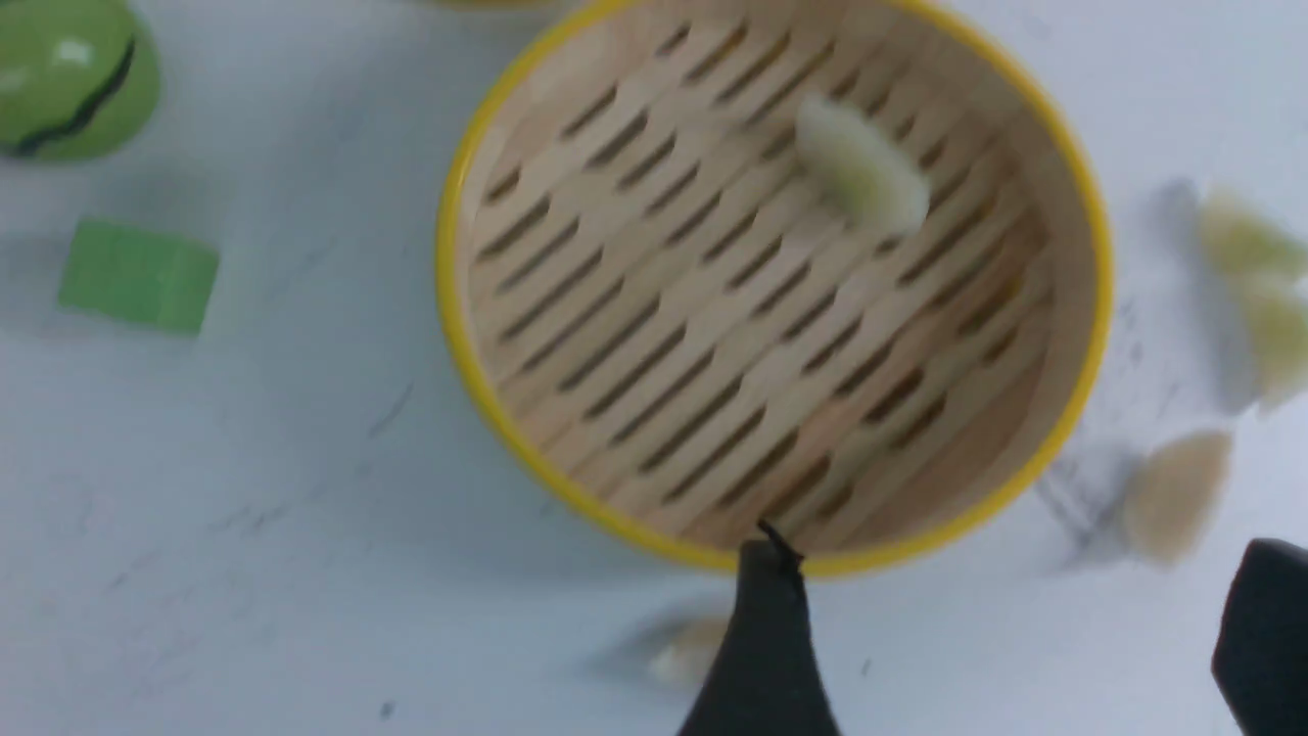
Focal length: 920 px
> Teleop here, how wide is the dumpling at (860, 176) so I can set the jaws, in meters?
0.03 meters
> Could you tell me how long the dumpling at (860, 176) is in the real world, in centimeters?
6 centimeters
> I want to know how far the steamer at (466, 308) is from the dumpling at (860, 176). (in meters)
0.15 meters
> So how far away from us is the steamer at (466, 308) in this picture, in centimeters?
31 centimeters
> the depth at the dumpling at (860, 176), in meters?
0.34 meters
